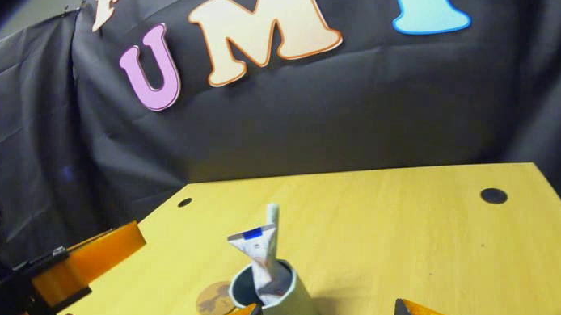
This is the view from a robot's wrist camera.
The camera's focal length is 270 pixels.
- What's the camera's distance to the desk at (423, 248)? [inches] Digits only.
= 12.1
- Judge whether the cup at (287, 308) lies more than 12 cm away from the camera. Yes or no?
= yes
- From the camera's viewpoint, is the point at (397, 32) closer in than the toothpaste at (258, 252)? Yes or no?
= no
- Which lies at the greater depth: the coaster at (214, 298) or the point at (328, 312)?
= coaster at (214, 298)
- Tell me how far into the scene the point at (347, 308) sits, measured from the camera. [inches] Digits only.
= 10.1
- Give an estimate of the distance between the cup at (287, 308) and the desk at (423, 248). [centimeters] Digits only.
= 22.4
